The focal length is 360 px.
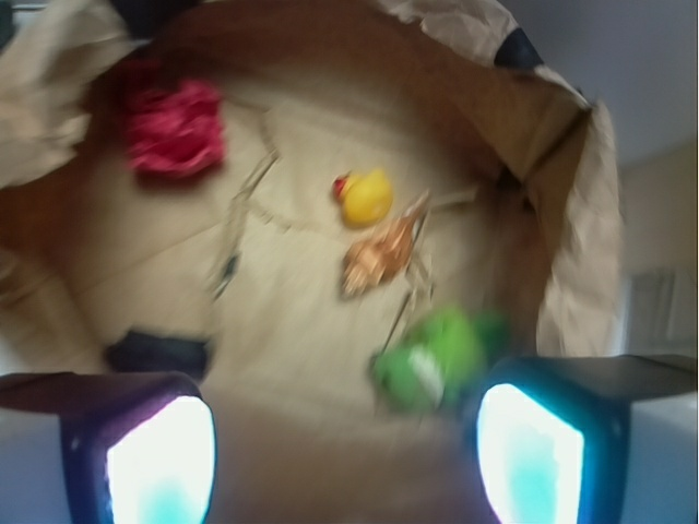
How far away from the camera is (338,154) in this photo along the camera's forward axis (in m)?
0.228

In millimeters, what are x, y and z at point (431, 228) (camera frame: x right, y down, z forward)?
(64, -25, 230)

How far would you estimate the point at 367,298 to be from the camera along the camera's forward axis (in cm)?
22.0

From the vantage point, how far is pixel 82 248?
7.58 inches

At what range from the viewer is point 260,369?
0.674ft

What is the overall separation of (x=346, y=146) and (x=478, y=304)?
12.9 cm

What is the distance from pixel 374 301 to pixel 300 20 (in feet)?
0.549

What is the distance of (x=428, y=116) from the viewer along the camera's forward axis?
0.233m

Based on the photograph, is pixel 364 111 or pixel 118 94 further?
pixel 364 111

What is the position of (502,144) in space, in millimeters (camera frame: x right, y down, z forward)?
(94, -68, 195)

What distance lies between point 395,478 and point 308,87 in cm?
24.4

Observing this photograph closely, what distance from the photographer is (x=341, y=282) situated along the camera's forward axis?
0.719ft

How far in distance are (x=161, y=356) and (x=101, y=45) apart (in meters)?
0.151

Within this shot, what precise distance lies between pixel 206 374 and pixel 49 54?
16.3cm

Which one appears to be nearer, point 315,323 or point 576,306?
point 576,306

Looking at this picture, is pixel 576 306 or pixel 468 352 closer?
pixel 576 306

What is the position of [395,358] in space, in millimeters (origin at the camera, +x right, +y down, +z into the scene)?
(35, 50, 198)

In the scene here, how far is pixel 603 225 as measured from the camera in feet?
0.451

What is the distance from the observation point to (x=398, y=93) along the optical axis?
22.7 centimetres

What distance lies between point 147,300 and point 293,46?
6.70 inches

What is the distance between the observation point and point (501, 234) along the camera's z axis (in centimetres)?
23.0
